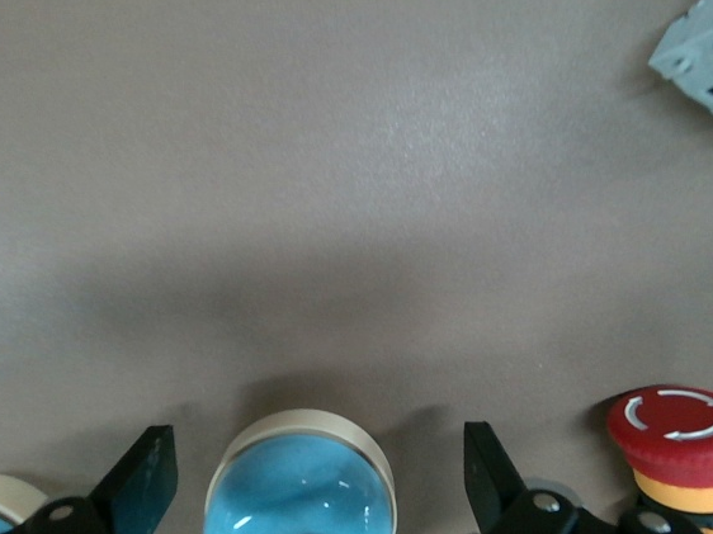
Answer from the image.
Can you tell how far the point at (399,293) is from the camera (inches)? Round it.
6 inches
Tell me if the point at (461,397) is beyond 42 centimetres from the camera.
no
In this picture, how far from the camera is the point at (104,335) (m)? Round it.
0.17 metres
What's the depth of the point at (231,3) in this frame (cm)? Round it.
15 centimetres
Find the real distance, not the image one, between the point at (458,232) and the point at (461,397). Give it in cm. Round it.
6 centimetres
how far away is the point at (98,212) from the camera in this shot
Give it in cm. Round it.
16 centimetres
